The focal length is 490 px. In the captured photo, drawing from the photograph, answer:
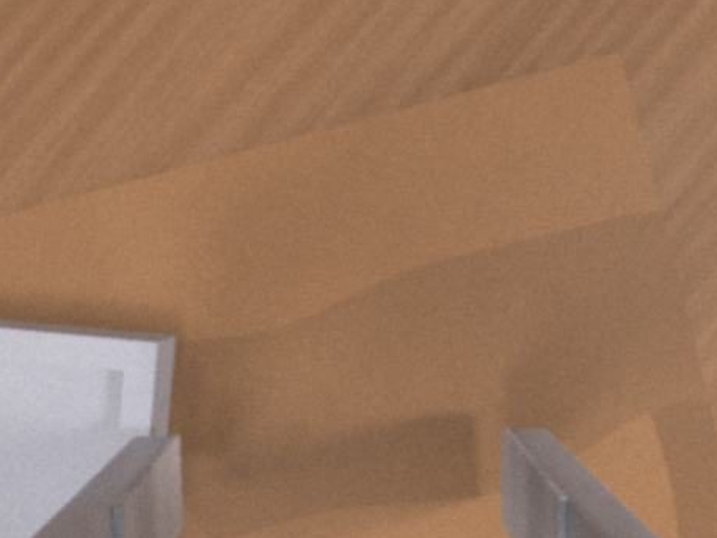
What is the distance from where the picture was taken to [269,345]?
5.31 inches

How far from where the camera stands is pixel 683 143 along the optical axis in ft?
0.443

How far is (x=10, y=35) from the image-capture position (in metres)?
0.136

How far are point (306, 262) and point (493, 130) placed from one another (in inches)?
2.45

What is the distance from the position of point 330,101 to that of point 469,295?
66 millimetres

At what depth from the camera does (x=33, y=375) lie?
0.434 feet

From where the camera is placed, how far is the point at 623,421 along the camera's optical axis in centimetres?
13.4

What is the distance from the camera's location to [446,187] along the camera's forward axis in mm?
134

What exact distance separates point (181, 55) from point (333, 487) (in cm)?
12.7

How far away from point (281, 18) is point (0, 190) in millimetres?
93

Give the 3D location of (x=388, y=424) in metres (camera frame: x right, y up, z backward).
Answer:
(0.008, -0.043, -0.135)

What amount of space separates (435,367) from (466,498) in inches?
1.45

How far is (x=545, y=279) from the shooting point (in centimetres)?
13.4

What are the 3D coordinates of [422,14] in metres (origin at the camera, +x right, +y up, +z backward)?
(0.018, 0.070, -0.135)

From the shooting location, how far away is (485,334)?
0.134m

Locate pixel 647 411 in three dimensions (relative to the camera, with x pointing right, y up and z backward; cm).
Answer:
(7.8, -3.9, -13.4)

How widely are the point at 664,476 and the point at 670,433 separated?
12mm

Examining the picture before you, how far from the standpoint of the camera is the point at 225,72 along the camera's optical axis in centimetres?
13.5
